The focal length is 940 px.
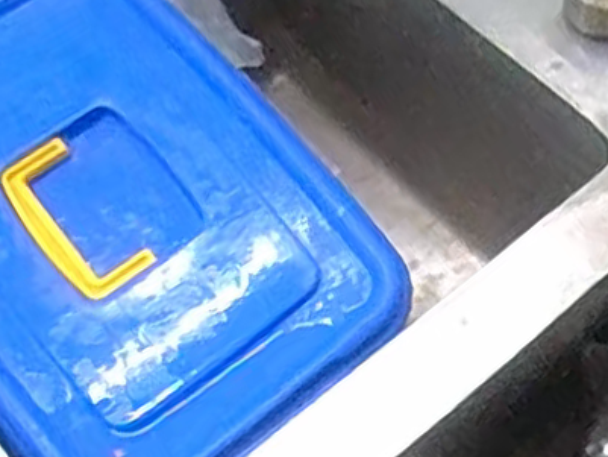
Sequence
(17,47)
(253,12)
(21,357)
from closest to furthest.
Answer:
(21,357) → (17,47) → (253,12)

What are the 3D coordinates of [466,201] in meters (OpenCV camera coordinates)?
(0.163, -0.027, 0.941)

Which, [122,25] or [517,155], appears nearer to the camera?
[122,25]

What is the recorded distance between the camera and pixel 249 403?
2.009ft

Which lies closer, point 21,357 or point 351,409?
point 351,409

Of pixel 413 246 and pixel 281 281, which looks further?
pixel 413 246

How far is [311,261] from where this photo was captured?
2.113ft

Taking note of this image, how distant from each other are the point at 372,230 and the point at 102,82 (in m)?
0.230

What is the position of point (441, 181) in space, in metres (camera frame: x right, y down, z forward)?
(0.139, -0.047, 0.946)

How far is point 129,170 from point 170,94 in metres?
0.066

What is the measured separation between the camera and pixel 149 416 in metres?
0.612

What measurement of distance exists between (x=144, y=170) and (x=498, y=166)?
389 millimetres

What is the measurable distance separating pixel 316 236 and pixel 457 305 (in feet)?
0.366

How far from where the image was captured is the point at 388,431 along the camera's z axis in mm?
572

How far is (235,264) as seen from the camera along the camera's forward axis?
0.648 metres

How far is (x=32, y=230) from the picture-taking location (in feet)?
2.203

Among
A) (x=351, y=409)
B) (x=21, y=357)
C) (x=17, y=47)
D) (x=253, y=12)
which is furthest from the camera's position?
(x=253, y=12)

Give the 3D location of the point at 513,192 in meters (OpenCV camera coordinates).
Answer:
(0.206, -0.036, 0.924)

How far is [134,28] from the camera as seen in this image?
733 mm

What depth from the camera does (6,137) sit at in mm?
714

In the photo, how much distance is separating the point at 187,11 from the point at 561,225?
12.83 inches

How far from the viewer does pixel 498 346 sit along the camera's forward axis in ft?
1.933

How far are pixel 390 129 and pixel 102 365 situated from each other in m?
0.434
